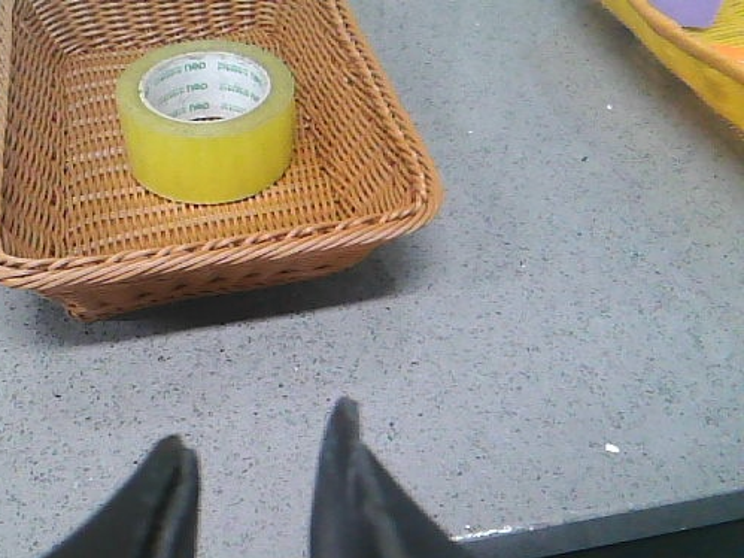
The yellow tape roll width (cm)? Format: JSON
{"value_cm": 10.3}

